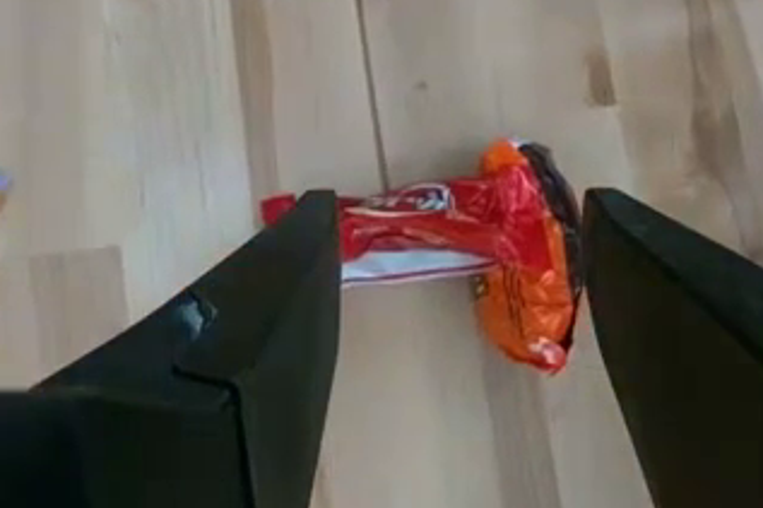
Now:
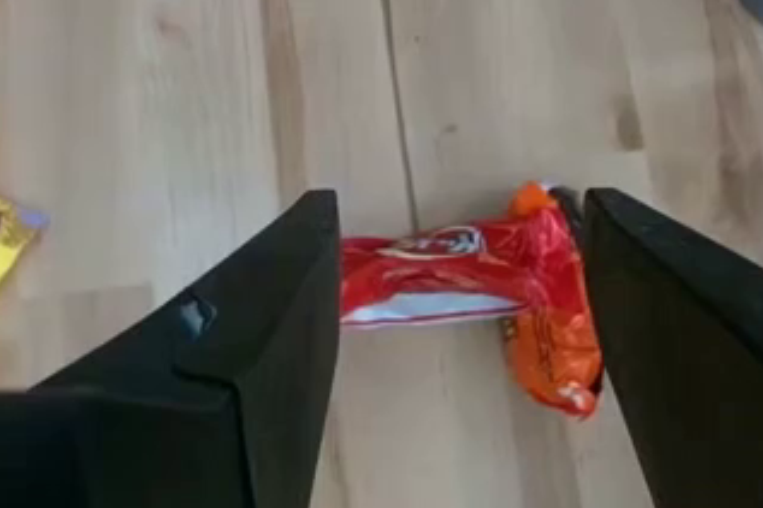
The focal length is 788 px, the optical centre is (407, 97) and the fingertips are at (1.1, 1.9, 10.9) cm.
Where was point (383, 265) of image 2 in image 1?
[352, 223]
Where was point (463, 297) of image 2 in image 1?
[432, 254]
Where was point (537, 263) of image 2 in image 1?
[506, 220]
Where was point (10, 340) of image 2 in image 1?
out of view
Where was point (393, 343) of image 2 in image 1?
[363, 301]
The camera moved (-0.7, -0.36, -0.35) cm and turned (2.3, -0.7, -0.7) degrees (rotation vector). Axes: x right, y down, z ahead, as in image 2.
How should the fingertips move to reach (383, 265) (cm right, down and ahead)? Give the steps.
Match in image 1: (352, 223)
Lens distortion: small
With the camera's turn undone = (352, 223) rotated by (-2.3, 0.7, 0.7) degrees = (360, 255)
Disparity in x = 360 - 383 = -23 px
Pixels from centre = 360 - 407 = -47 px
Depth = (focal length * move right - pixels from centre * move ahead) / disparity = (788 * (-0.7) - (-47) * (-0.35)) / (-23) = (-551.6 - 16.45) / (-23) = -568.05 / (-23) = 24.7 cm
Right of the camera = (x - centre x) * depth / focal length = (383 - 407) * 24.7 / 788 = -0.8 cm
Down from the camera = (y - centre y) * depth / focal length = (265 - 97) * 24.7 / 788 = 5.3 cm
From the fingertips = (right, down, depth) - fingertips = (-0.8, 5.3, 24.7) - (1.1, 1.9, 10.9) = (-1.9, 3.4, 13.8) cm
Would the fingertips close on that exact spot? no
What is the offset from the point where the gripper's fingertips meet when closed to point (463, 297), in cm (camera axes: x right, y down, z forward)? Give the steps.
Match in image 1: (432, 254)
Lens distortion: small
With the camera's turn undone = (432, 254) rotated by (-2.3, 0.7, 0.7) degrees = (440, 288)
Disparity in x = 440 - 463 = -23 px
Pixels from centre = 440 - 407 = 33 px
Depth = (focal length * move right - pixels from centre * move ahead) / disparity = (788 * (-0.7) - 33 * (-0.35)) / (-23) = (-551.6 - (-11.55)) / (-23) = -540.05 / (-23) = 23.5 cm
Right of the camera = (x - centre x) * depth / focal length = (463 - 407) * 23.5 / 788 = 1.7 cm
Down from the camera = (y - centre y) * depth / focal length = (297 - 97) * 23.5 / 788 = 6.0 cm
From the fingertips = (right, down, depth) - fingertips = (1.7, 6.0, 23.5) - (1.1, 1.9, 10.9) = (0.6, 4.1, 12.6) cm
Would the fingertips close on that exact spot? no
